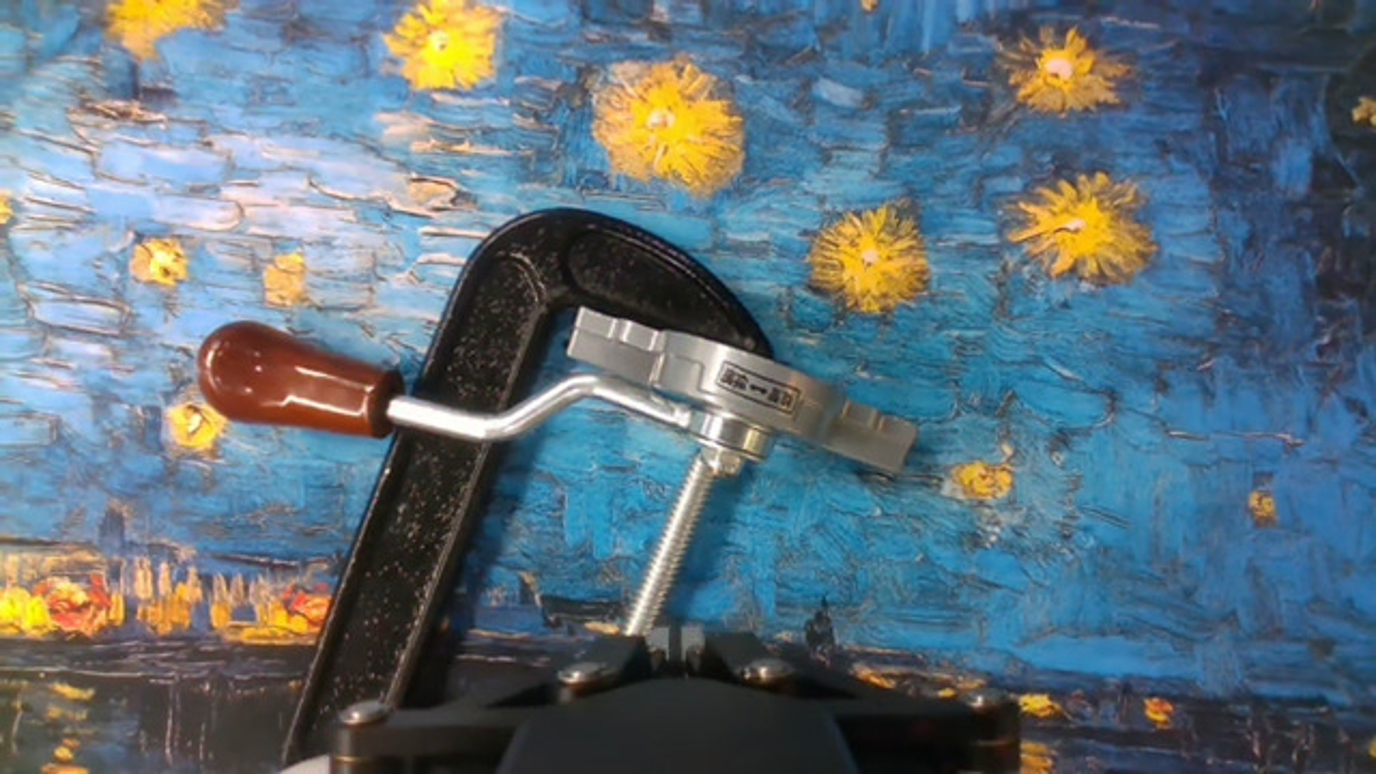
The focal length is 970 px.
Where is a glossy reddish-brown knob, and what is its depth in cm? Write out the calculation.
Pixel: (274, 383)
Endpoints: (198, 358), (385, 408)
Size in pixels = √((385 − 198)² + (408 − 358)²) = 194 px
Actual size ≈ 7.5 cm
Distance = focal length × actual size ÷ size in pixels = 970 × 7.5 ÷ 194 = 37.5 cm
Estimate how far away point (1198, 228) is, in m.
0.431
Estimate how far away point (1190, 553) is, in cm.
42.5
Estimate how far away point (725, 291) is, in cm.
41.2
